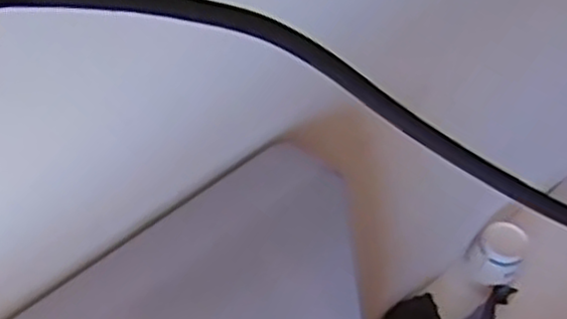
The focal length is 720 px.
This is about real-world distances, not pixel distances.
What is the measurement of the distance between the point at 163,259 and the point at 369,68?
63.0 centimetres

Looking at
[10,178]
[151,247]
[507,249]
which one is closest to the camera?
[10,178]

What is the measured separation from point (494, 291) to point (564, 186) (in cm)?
22.5

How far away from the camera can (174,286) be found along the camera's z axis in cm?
43.6

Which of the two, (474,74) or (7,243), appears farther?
(474,74)

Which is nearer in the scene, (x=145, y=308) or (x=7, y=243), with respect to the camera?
(x=7, y=243)

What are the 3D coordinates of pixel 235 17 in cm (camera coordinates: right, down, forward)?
(-1.1, -3.0, 15.4)

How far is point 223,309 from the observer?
0.46 meters

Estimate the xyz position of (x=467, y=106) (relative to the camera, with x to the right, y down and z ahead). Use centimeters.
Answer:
(24.0, -6.9, 100.0)

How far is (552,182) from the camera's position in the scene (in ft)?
3.59

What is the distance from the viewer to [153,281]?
1.398ft

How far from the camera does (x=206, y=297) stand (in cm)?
45.0

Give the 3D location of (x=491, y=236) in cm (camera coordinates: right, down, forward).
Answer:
(25.9, 9.9, 94.5)

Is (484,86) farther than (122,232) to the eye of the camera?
Yes

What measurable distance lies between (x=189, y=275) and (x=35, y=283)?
4.06 inches

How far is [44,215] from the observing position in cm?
36.0

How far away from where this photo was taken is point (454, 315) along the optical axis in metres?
0.98

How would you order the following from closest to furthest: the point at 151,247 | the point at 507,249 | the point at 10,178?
the point at 10,178, the point at 151,247, the point at 507,249

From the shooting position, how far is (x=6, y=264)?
1.168ft

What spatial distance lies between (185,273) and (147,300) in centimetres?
2.9

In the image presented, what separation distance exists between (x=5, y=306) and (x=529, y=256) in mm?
736

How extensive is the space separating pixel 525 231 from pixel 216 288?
23.26 inches

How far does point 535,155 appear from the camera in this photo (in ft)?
3.46
